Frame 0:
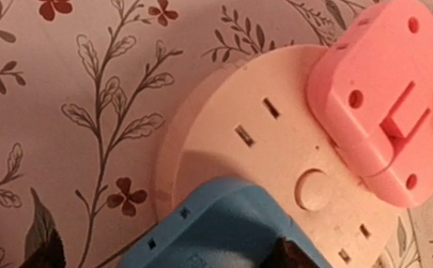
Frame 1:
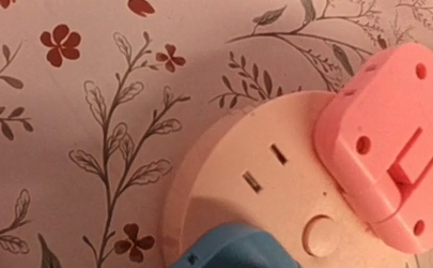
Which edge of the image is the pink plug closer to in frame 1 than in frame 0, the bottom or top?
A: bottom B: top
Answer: A
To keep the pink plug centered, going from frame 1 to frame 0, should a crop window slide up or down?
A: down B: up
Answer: B
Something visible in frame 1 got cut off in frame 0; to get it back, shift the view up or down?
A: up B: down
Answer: A
